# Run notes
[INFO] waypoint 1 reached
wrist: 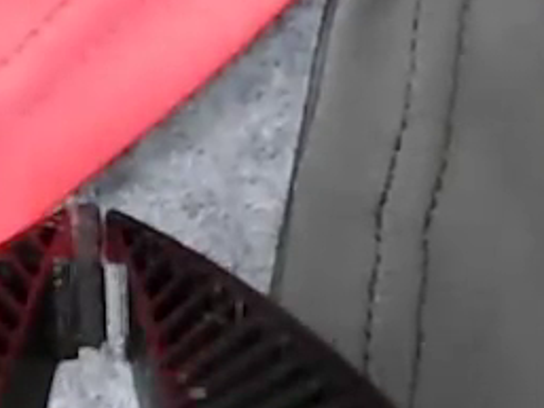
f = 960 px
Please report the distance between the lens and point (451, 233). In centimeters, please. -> 13.5cm.
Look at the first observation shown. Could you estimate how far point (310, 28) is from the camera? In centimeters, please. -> 12.6cm.
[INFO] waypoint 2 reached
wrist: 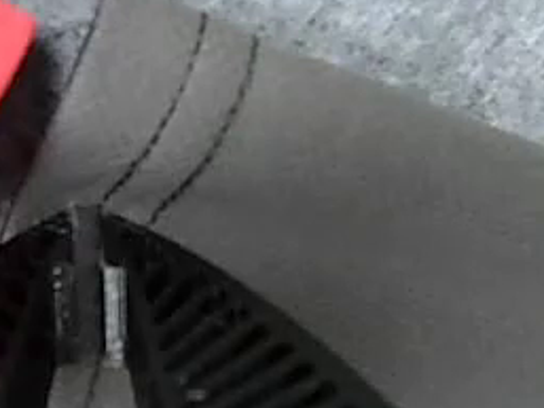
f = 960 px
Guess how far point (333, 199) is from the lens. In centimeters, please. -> 12.4cm.
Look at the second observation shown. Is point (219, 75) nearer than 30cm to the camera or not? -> Yes.
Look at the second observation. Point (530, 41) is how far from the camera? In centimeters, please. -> 12.5cm.
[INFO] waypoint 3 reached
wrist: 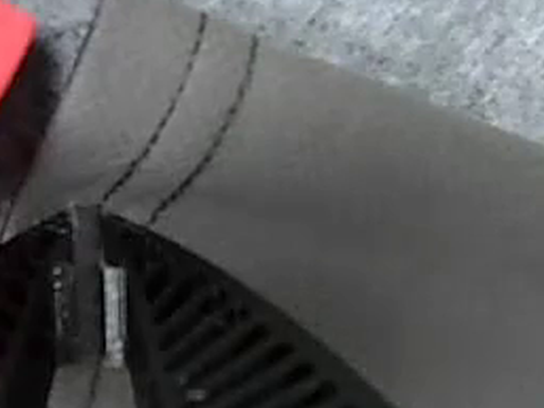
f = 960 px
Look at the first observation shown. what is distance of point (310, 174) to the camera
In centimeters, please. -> 13.0cm.
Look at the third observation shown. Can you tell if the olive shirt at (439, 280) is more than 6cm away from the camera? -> Yes.
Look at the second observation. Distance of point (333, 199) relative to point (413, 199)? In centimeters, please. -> 1.0cm.
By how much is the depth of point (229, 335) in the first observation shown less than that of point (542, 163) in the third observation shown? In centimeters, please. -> 2.2cm.
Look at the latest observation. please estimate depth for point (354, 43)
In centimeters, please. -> 11.9cm.
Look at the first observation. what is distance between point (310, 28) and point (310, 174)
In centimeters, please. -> 1.9cm.
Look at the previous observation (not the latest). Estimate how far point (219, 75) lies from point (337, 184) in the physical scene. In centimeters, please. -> 2.1cm.
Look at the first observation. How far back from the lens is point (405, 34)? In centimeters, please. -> 12.7cm.
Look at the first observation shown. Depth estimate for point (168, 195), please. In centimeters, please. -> 13.0cm.
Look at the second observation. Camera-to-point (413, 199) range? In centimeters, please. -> 12.6cm.
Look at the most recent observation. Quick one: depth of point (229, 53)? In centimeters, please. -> 11.4cm.
